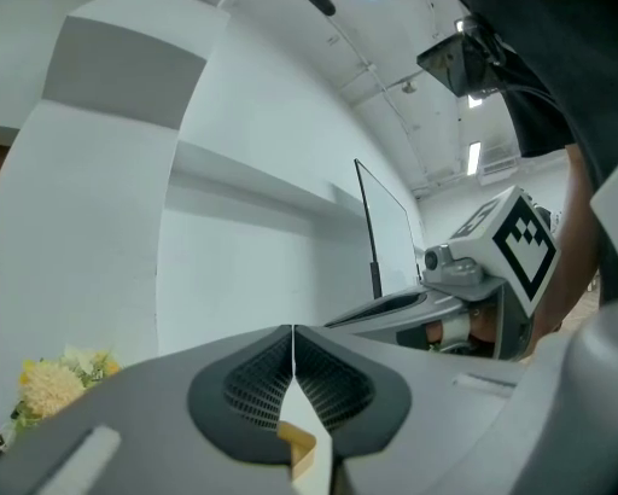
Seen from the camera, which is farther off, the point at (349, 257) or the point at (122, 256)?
The point at (349, 257) is more distant.
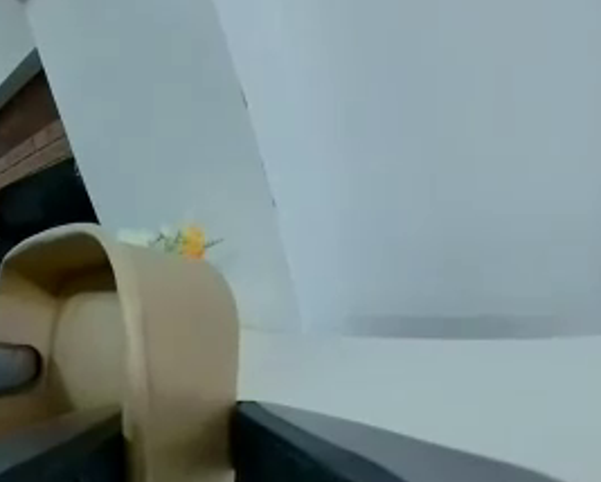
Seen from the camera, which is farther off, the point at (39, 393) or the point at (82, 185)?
The point at (82, 185) is more distant.
